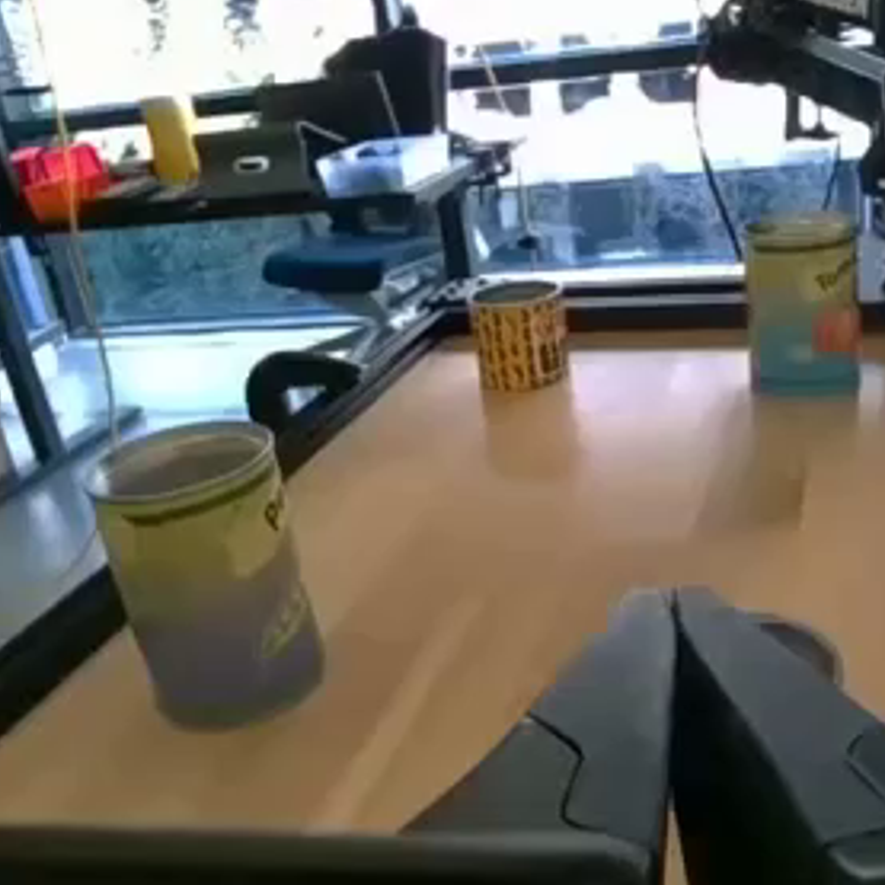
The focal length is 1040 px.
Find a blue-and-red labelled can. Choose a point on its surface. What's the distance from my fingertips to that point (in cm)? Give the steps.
Where the fingertips would meet: pixel (660, 631), depth ≈ 11.0 cm
Blue-and-red labelled can: pixel (800, 244), depth ≈ 58.5 cm
Ahead = object depth − fingertip depth = 58.5 − 11.0 = 47.5 cm
Right of the fingertips ≈ 12.3 cm
Down from the fingertips ≈ -13.6 cm
Distance = √(ahead² + right² + down²) = √(47.5² + 12.3² + (-13.6)²) = 50.9 cm
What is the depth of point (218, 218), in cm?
209.3
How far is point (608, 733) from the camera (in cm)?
7.1
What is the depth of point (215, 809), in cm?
34.8
